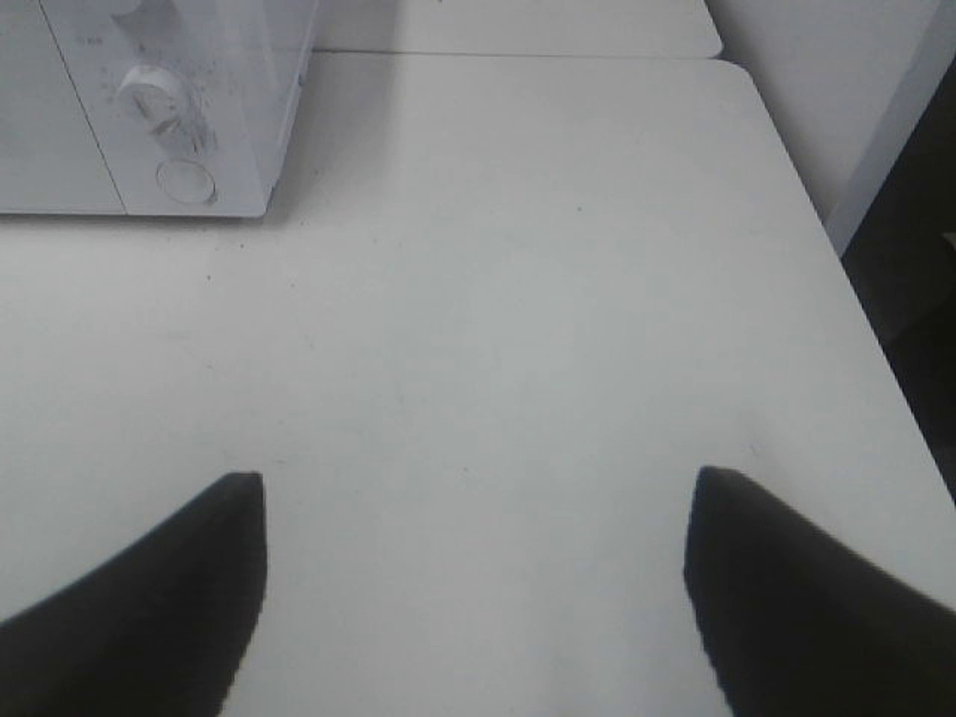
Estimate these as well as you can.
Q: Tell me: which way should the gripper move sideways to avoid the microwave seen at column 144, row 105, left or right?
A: Right
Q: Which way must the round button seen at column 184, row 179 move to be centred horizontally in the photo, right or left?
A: Right
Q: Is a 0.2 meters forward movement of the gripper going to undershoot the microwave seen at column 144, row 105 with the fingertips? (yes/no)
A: Yes
